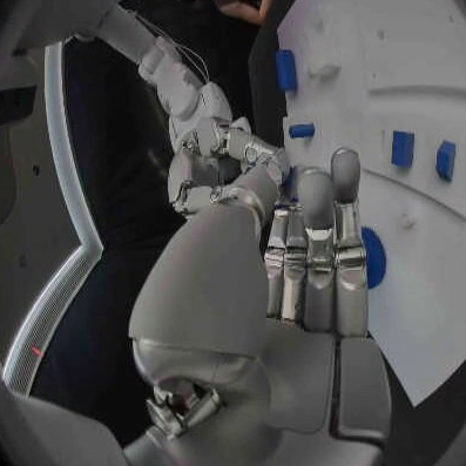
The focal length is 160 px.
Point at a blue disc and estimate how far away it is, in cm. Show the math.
Location: (372, 257)
Edges: (371, 229), (379, 284)
Size in the image = sqrt((379 - 371)**2 + (284 - 229)**2) = 56 px
Real size ~ 5.0 cm
Depth = focal length * real size / size in the image = 160 * 5.0 / 56 = 14.3 cm
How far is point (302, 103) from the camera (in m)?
0.25
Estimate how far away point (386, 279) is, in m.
0.13
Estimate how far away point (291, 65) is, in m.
0.23
